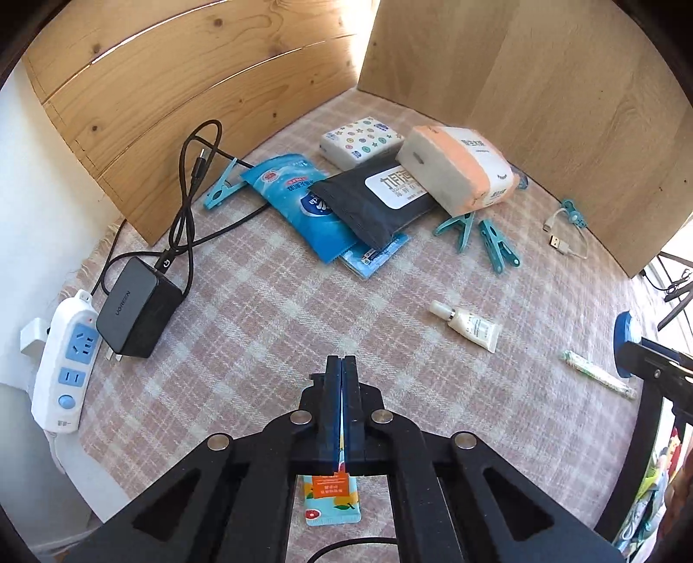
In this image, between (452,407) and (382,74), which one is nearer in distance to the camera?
(452,407)

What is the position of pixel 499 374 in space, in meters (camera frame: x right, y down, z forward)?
(0.114, 0.059, 0.163)

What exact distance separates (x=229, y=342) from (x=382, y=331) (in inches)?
3.87

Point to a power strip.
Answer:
[65, 364]

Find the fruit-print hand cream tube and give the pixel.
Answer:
(331, 498)

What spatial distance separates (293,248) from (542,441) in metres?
0.250

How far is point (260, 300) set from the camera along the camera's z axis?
169 millimetres

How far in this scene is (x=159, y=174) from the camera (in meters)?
0.154

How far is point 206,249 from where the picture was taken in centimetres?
18.2

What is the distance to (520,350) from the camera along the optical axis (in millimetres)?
171

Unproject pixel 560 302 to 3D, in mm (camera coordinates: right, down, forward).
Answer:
(207, 9, 191)

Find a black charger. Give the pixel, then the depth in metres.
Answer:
(137, 312), 0.126 metres

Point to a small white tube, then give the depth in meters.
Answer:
(470,326), 0.169 meters

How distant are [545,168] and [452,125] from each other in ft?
0.443

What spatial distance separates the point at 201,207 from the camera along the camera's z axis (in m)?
0.195

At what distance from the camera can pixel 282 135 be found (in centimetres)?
23.4

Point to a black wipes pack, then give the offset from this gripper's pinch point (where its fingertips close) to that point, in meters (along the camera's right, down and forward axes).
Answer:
[381,204], offset (0.028, -0.099, 0.052)

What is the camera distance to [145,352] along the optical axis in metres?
0.143

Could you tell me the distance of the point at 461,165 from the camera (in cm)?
16.1

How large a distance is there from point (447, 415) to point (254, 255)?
171mm

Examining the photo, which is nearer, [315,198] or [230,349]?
[230,349]

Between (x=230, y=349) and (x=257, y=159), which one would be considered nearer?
(x=230, y=349)
